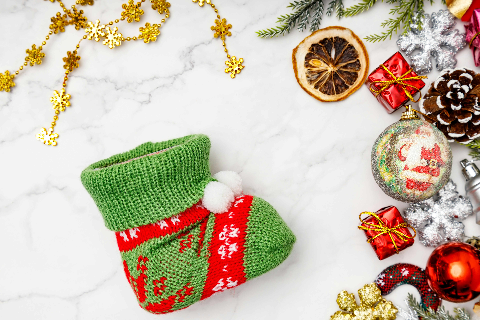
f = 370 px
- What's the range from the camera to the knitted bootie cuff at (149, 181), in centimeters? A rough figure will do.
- ~24cm
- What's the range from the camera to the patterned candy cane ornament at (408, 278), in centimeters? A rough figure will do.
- ~30cm
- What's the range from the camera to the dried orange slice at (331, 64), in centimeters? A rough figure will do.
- ~29cm
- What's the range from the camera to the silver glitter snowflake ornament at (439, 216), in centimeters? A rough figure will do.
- ~29cm
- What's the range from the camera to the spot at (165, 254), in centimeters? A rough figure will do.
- ~25cm
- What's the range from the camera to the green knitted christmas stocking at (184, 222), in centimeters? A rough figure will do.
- ~26cm
